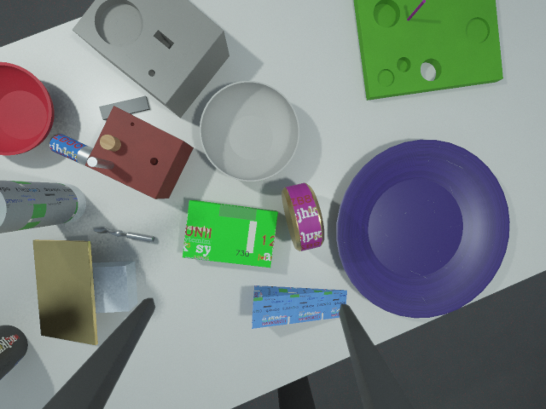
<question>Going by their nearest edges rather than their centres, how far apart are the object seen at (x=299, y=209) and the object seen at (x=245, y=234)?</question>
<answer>about 1.0 cm</answer>
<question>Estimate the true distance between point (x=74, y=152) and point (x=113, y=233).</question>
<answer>about 11.5 cm</answer>
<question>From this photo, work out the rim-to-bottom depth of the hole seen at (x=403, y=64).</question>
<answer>about 0.7 cm</answer>
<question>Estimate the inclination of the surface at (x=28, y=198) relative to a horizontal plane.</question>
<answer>about 90°</answer>
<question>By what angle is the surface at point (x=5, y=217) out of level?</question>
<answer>about 90°</answer>
